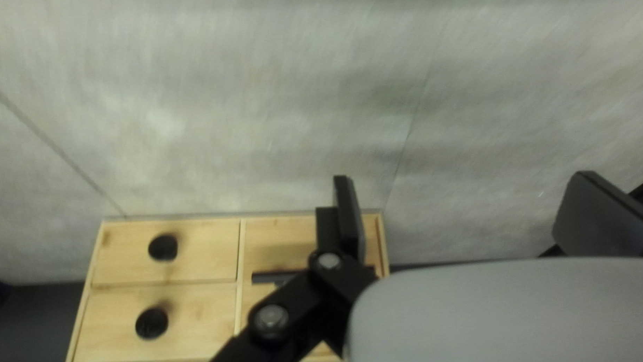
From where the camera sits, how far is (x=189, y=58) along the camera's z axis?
0.834 feet

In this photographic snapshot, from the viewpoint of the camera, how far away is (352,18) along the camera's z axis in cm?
23.0

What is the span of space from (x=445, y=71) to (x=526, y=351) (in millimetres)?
238

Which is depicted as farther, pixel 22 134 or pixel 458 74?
pixel 22 134

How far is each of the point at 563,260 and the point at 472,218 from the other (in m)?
0.449

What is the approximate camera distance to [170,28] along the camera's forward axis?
233 millimetres

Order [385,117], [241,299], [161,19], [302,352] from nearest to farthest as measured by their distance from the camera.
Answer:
[302,352] → [161,19] → [385,117] → [241,299]

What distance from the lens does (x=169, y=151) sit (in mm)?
344

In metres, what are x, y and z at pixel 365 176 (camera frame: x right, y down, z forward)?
(0.046, -0.005, 0.400)

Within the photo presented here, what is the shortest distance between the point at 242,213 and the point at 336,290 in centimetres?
38.2

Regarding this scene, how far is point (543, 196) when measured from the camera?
45.4cm

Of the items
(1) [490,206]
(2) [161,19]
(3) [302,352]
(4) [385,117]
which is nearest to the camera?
(3) [302,352]

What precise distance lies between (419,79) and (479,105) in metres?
0.063

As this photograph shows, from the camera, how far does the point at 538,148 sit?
36.1 centimetres

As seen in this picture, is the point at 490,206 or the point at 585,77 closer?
the point at 585,77

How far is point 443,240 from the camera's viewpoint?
57.3 cm

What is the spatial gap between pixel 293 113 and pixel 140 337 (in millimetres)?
261

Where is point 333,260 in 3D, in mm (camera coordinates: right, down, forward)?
(3, 23, 108)

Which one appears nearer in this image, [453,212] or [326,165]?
[326,165]

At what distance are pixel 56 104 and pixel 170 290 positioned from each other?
210 millimetres

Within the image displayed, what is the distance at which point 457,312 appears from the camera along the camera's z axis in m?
0.073

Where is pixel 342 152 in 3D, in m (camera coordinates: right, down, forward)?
(0.020, -0.027, 0.358)

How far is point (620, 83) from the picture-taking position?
28.6cm
